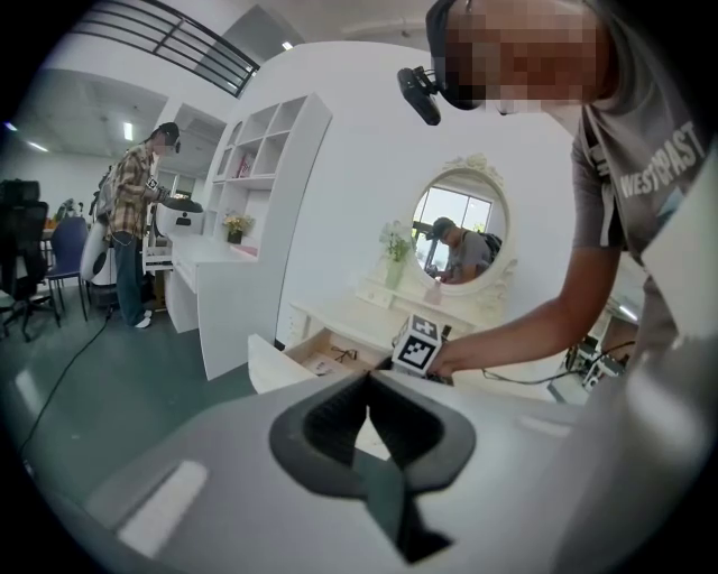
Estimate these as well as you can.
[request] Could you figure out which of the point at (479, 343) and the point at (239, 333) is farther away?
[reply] The point at (239, 333), it's more distant.
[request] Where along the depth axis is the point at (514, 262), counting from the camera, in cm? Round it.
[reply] That's 63 centimeters.
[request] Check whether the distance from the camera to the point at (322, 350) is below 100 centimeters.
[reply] yes
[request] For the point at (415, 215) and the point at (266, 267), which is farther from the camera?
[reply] The point at (266, 267).
